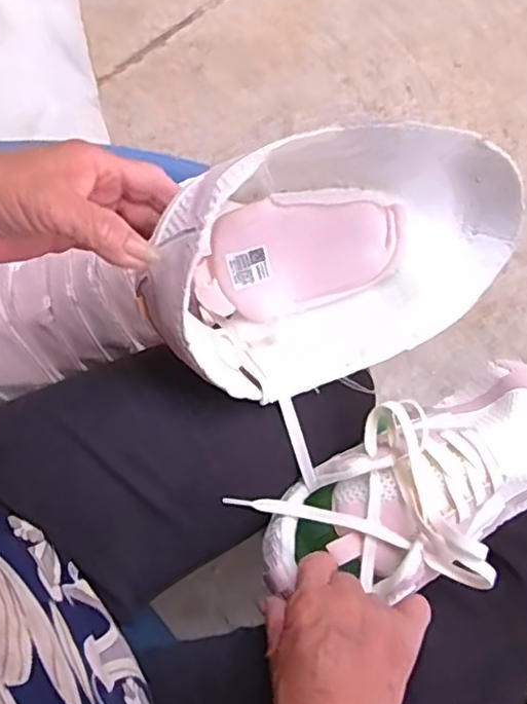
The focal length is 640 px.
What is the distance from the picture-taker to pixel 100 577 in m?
0.384

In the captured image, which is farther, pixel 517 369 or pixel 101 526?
pixel 517 369

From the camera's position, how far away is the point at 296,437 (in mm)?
415

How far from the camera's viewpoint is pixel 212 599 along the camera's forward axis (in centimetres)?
71.4

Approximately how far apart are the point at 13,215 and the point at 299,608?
251mm

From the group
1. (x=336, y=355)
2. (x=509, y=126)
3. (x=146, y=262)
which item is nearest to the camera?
(x=146, y=262)

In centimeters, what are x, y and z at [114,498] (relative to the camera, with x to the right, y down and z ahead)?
(-8.8, 8.7, 37.8)

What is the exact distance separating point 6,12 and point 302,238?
2.567 feet

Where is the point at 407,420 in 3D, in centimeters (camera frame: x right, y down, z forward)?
(9.0, 4.3, 40.0)

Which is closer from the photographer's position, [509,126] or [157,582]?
[157,582]

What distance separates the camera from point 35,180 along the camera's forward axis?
31.2cm

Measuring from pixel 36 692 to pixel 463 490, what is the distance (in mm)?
271

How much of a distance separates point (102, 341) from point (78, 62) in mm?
571

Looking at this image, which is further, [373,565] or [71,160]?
[373,565]

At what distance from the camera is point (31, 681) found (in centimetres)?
28.5

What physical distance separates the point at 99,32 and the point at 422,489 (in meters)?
0.821

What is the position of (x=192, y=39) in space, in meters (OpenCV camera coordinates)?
(-0.099, -0.435, 0.928)

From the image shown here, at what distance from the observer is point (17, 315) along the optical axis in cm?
51.4

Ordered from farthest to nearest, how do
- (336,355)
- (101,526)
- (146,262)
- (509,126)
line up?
1. (509,126)
2. (336,355)
3. (101,526)
4. (146,262)

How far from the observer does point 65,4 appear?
93.1 centimetres

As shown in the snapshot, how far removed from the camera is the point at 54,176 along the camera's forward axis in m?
0.319

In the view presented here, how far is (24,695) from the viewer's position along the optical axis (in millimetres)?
281

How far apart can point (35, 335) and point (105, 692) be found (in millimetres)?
290
